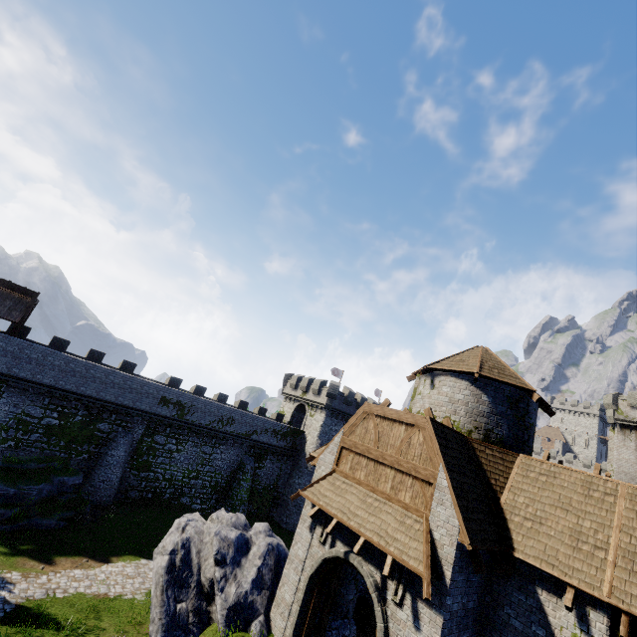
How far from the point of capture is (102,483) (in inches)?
1035

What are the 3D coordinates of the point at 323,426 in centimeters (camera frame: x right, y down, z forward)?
(68, 1344, 3962)

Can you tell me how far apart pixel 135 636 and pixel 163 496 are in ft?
58.2

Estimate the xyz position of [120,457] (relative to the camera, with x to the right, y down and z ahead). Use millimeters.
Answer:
(-17156, 12056, 27656)

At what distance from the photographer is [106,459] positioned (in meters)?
27.1

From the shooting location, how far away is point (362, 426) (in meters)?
13.3

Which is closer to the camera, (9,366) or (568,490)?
(568,490)

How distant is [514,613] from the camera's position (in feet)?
32.2

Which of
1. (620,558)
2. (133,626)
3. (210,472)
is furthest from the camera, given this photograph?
(210,472)

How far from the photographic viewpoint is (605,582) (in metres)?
8.59

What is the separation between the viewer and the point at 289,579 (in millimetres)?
12430

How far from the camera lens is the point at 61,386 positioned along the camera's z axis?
25594mm

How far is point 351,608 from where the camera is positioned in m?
13.8

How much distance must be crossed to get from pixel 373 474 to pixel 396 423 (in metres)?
2.06

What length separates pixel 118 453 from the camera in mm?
27641

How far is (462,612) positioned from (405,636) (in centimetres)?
195

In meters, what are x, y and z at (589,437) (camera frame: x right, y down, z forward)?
(66.63, 29.22, 78.25)

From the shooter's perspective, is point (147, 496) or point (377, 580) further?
point (147, 496)

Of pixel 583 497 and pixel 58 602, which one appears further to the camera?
pixel 58 602

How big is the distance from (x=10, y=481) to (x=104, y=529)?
692 cm

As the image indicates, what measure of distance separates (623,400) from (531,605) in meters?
45.2

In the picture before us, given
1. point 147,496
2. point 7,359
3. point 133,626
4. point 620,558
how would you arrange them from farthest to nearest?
point 147,496
point 7,359
point 133,626
point 620,558

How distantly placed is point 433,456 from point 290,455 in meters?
32.4
